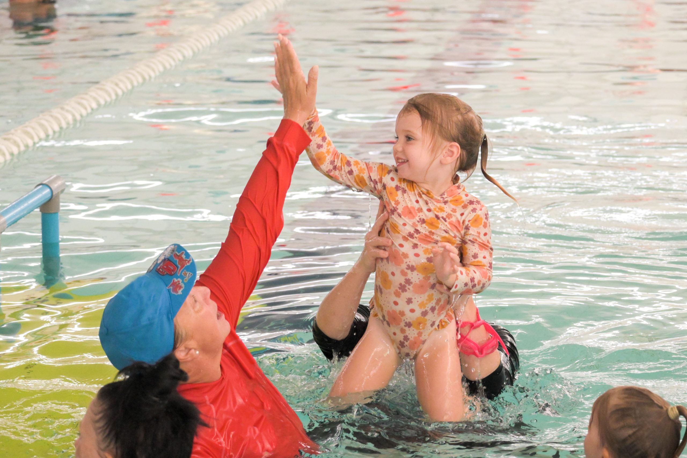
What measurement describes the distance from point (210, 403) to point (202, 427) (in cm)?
27

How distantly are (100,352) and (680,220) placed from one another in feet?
13.8

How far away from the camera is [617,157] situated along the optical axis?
1200cm

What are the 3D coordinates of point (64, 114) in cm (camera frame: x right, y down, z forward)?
(-242, -99, 1353)

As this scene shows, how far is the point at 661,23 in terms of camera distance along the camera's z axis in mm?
21312

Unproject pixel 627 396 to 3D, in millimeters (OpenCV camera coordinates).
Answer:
(723, 426, 3980)

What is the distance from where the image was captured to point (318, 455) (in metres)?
4.58

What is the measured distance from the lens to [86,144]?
12.7m

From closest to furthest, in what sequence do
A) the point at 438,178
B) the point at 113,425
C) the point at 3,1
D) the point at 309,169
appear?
the point at 113,425 < the point at 438,178 < the point at 309,169 < the point at 3,1

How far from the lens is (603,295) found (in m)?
7.89

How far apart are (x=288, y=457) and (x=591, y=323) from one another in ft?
10.9

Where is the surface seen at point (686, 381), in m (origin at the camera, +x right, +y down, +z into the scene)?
(1.36, 0.60, 6.19)

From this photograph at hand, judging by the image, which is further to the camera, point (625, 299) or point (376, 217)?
point (625, 299)

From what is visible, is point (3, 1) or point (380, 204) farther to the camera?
point (3, 1)

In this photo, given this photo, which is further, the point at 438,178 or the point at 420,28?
the point at 420,28

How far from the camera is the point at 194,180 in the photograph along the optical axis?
36.9ft

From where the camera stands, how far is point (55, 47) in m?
18.3

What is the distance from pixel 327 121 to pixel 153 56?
4.45 m

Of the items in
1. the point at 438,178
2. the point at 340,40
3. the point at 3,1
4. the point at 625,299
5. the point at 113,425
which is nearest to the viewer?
the point at 113,425

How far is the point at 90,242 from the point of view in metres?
9.22

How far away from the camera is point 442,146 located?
514 cm

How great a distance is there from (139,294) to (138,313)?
6cm

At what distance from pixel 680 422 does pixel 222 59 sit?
14135 mm
